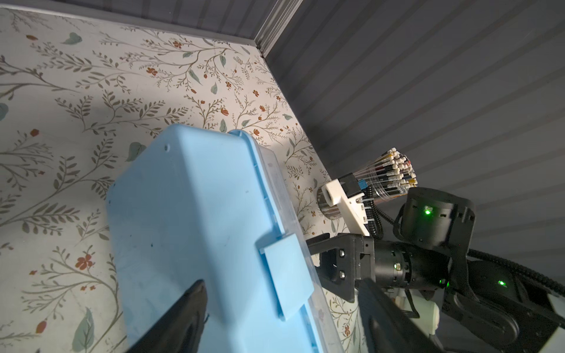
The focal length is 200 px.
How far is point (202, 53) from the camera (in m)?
0.412
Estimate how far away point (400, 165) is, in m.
0.352
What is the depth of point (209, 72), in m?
0.407
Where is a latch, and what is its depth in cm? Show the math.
Pixel: (287, 275)
Edge pixels: (277, 241), (300, 306)
Size in pixels = sqrt((300 - 277)^2 + (306 - 241)^2) = 69 px
Real size: about 4.9 cm
Depth = focal length * real size / size in pixels = 200 * 4.9 / 69 = 14.2 cm
